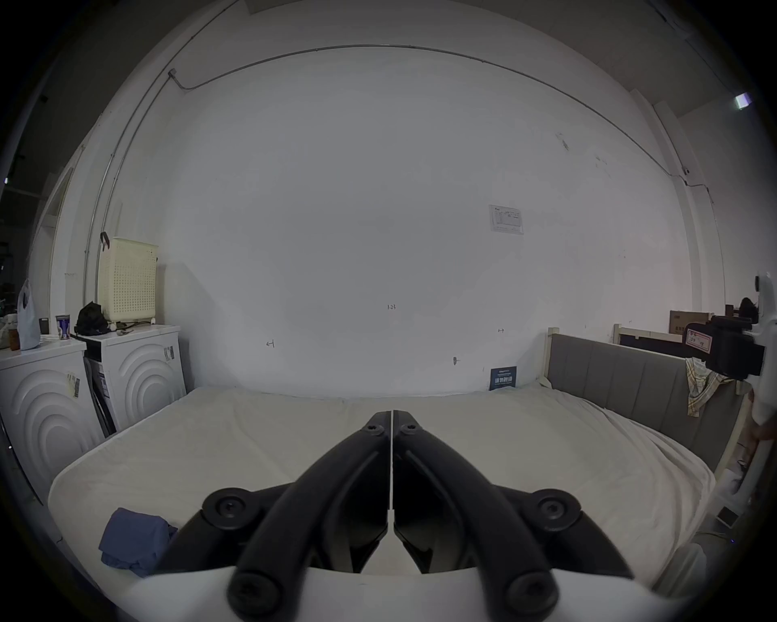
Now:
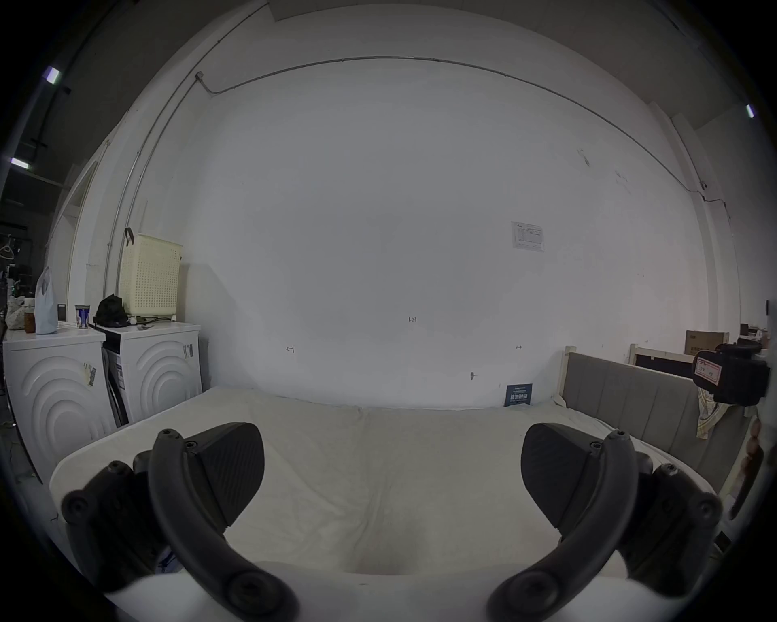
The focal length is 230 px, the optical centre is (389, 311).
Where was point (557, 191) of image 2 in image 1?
[535, 174]
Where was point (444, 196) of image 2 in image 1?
[419, 181]
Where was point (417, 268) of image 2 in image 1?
[394, 255]
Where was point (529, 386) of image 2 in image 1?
[514, 369]
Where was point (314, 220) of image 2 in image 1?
[288, 211]
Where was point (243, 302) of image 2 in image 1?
[221, 299]
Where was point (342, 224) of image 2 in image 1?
[317, 214]
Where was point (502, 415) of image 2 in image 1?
[487, 400]
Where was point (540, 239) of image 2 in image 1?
[519, 223]
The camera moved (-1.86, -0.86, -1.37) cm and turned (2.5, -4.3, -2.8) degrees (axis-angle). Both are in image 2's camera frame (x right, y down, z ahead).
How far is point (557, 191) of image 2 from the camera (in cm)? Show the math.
Match in image 1: (535, 174)
Lens distortion: too large to triangulate
Depth by eye: about 113.7 cm
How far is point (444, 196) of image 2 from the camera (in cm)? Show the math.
Match in image 1: (419, 181)
Lens distortion: too large to triangulate
Depth by eye: about 115.4 cm
